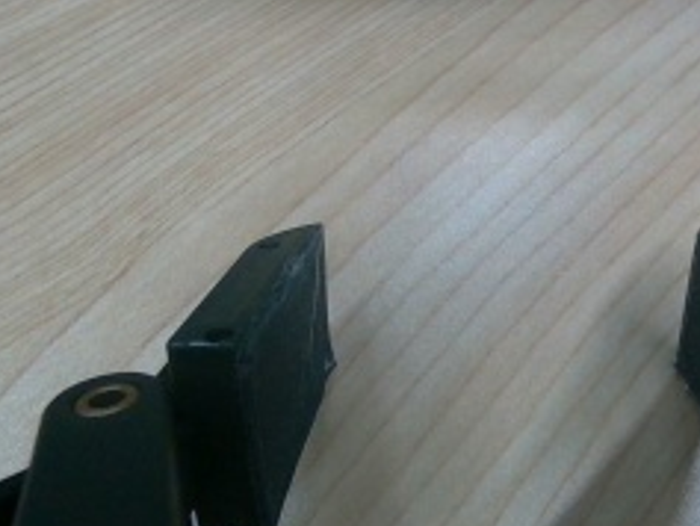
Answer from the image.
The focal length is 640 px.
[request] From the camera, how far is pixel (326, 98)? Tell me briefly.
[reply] The camera is 13.4 cm from pixel (326, 98).
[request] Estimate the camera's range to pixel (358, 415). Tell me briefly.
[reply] The depth is 10.3 cm.
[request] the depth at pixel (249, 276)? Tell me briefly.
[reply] Looks like 8.2 cm.
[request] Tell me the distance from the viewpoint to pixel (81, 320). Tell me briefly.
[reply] Roughly 11.7 cm.
